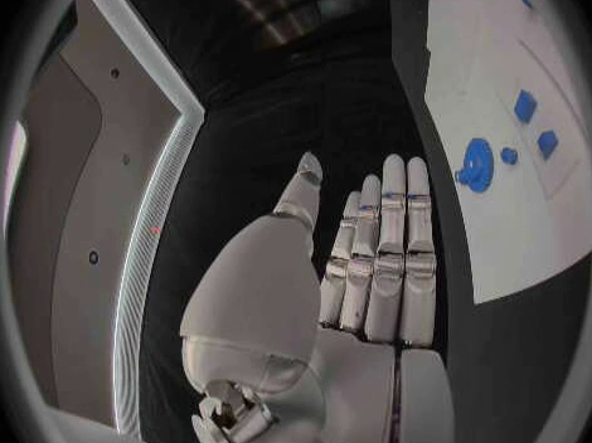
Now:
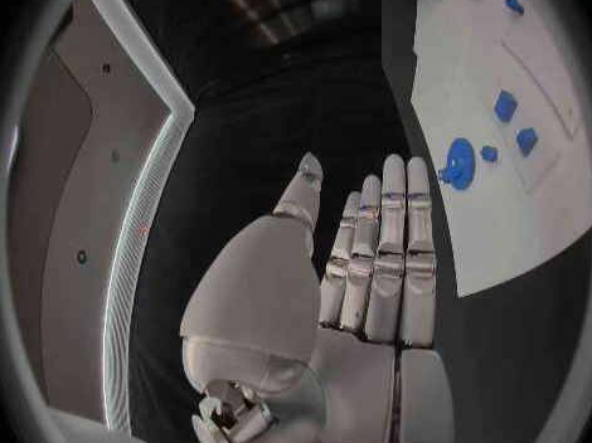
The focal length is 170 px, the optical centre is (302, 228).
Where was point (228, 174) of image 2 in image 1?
[239, 175]
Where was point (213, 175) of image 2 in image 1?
[224, 176]
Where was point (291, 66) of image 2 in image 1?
[300, 65]
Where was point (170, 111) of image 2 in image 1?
[180, 113]
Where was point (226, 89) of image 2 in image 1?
[235, 91]
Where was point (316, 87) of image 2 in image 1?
[326, 86]
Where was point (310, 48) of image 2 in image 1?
[319, 47]
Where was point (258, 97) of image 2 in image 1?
[268, 98]
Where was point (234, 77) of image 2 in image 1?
[244, 78]
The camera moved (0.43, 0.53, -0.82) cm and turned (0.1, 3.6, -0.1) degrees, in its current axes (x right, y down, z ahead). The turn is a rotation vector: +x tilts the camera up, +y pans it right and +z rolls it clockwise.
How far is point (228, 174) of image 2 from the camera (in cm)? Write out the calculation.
Same point in image 1: (239, 175)
Lens distortion: too large to triangulate
Depth by eye ≈ 100.9 cm
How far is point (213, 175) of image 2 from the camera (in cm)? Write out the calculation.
Same point in image 1: (224, 176)
Lens distortion: too large to triangulate
Depth by eye ≈ 105.8 cm
